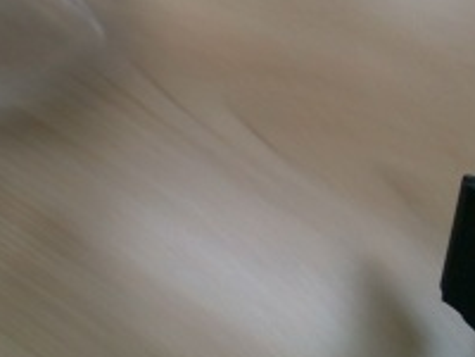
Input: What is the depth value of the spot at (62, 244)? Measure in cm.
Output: 11.3cm
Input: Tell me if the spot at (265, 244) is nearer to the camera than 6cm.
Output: No
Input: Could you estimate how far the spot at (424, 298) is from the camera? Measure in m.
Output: 0.122m
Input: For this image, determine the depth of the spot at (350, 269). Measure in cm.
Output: 12.2cm
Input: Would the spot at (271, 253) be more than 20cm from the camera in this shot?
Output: No
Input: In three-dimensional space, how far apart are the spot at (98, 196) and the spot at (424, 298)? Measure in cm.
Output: 7.6cm
